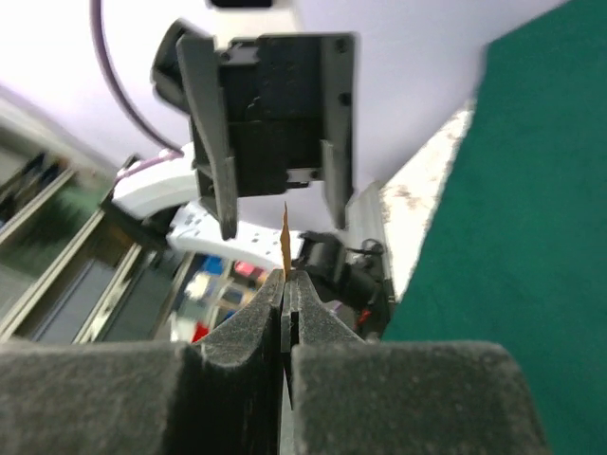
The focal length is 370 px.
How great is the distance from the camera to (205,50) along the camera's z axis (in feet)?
0.693

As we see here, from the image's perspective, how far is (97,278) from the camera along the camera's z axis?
85.06 inches

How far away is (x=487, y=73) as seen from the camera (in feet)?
1.887

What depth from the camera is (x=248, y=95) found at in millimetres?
239

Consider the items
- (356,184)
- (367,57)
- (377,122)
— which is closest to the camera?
(367,57)

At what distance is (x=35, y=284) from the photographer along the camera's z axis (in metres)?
1.963

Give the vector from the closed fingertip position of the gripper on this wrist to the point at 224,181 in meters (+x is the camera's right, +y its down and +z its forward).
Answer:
(-0.034, -0.042, 0.041)

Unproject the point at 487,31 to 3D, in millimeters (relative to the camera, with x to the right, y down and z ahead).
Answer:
(296, -320, 597)

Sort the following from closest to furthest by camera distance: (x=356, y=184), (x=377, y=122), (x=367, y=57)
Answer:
(x=367, y=57) → (x=377, y=122) → (x=356, y=184)

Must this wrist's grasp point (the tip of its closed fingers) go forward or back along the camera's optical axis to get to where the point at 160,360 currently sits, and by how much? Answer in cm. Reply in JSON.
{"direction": "back", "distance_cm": 11.6}

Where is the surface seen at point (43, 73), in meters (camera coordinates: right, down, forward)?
(-0.418, -0.249, 0.589)

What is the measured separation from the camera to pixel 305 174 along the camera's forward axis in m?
0.262

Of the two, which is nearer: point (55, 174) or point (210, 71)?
point (210, 71)

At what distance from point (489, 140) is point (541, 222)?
17.3 cm

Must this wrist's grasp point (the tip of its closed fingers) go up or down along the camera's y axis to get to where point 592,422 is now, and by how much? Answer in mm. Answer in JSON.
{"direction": "down", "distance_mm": 123}

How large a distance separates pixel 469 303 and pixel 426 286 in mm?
78

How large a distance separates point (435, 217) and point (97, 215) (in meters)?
2.427

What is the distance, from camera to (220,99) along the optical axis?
0.684 feet

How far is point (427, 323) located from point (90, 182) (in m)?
2.709

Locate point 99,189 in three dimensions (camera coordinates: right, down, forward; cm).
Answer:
(-143.2, -27.8, 257.3)

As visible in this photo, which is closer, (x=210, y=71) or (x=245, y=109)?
(x=210, y=71)

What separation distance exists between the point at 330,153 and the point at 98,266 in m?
2.368

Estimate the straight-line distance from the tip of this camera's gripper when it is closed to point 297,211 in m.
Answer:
0.725

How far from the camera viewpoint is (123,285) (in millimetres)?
2167

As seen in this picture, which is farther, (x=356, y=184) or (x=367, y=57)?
(x=356, y=184)

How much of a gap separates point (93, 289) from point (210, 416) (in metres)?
2.415

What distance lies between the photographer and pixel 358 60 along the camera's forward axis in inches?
25.21
